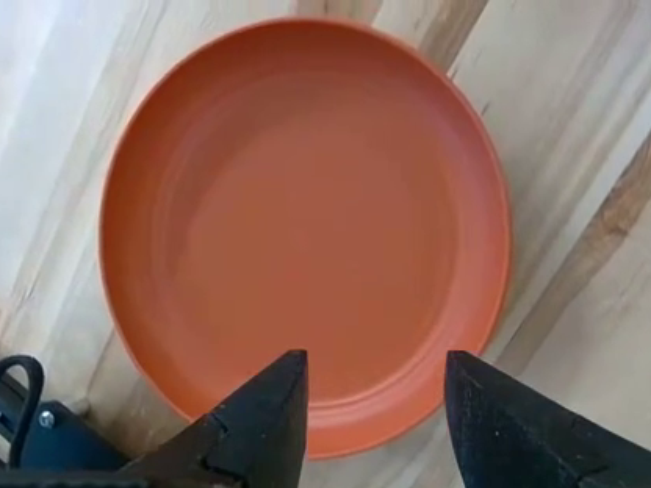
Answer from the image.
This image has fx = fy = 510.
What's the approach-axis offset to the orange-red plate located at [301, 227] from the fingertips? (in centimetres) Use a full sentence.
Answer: Projected onto the approach axis, the distance from the fingertips to the orange-red plate comes to 15.2 cm.
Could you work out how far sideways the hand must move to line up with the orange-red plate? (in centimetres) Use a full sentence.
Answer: With respect to the gripper tips, the lateral displacement of the orange-red plate is 2.8 cm left.
